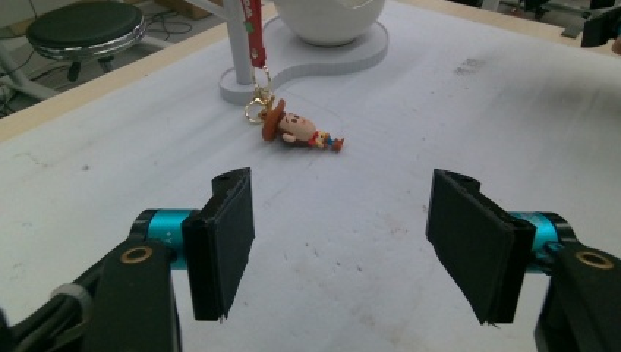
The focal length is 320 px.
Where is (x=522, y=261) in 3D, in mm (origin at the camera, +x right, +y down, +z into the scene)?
(47, 19, 70)

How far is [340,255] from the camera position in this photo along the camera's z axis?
21.4 centimetres

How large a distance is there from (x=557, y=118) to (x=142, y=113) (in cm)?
41.9

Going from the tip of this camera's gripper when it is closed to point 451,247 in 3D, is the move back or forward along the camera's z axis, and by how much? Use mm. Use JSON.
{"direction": "back", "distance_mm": 22}

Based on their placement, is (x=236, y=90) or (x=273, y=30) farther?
(x=273, y=30)

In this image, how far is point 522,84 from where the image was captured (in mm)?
363

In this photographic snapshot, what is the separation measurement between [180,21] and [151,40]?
0.428 m

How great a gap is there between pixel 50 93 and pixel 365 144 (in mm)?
1581

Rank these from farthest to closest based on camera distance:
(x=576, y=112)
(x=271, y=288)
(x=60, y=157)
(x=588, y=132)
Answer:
(x=576, y=112) → (x=588, y=132) → (x=60, y=157) → (x=271, y=288)

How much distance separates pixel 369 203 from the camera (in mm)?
244

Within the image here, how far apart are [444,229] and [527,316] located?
5.66 inches

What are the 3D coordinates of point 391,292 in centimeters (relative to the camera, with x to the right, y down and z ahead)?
(5.0, 7.2, 19.7)

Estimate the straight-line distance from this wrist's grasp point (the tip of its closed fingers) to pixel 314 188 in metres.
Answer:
0.141

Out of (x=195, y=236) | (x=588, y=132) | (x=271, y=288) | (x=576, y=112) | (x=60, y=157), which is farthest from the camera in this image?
(x=576, y=112)

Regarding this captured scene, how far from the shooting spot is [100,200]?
0.244 metres

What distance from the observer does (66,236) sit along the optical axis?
8.72 inches

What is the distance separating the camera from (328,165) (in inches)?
10.70

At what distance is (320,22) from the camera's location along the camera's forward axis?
348 mm

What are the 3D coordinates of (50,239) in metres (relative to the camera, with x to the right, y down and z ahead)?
(-0.181, 0.044, 0.220)

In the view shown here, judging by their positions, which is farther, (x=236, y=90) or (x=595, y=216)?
(x=236, y=90)

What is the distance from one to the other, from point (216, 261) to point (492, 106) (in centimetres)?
34.9

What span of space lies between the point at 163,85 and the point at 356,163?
0.236 metres

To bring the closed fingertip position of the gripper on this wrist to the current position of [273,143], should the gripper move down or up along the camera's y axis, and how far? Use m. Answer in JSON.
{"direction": "up", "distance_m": 0.038}

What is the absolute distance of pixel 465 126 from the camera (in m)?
0.309

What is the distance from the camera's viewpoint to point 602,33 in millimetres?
244

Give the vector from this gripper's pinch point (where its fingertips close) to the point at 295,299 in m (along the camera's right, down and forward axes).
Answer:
(-0.019, 0.068, 0.079)

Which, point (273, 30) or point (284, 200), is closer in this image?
point (284, 200)
